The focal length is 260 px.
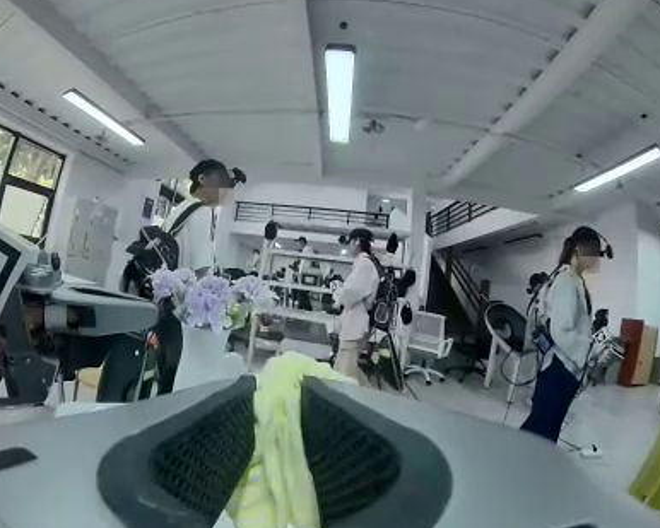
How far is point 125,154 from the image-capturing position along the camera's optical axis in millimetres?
3390

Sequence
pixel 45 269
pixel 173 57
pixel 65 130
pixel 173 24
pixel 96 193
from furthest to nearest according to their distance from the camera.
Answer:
pixel 96 193, pixel 65 130, pixel 173 57, pixel 173 24, pixel 45 269

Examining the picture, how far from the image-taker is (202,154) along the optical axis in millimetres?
3536

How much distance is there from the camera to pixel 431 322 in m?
3.183

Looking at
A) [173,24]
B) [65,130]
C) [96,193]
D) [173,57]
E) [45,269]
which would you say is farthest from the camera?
[96,193]

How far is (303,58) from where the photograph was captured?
5.378ft

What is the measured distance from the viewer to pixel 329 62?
1.456 meters

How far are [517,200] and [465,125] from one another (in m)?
2.107

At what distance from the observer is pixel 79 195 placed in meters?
2.841

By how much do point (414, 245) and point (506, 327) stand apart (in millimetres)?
1679

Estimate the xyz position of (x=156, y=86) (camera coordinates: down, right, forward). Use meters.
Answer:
(-1.873, -1.730, 1.939)

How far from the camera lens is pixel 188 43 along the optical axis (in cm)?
148.8

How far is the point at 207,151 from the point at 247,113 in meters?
1.300

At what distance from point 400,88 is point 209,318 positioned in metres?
2.619

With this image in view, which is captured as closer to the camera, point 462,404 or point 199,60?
point 199,60

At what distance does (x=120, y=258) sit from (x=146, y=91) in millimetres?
3217

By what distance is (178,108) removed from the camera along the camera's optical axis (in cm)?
236.5

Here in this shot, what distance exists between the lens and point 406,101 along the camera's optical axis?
7.584ft

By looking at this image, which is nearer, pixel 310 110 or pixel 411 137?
pixel 310 110

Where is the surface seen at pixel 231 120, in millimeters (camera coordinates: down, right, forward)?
(-1731, -1125, 2662)

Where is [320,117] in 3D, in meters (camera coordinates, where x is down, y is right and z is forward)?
(-1.506, -0.055, 2.429)

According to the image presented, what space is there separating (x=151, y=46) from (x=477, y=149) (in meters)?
3.602

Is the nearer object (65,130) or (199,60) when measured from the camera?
(199,60)
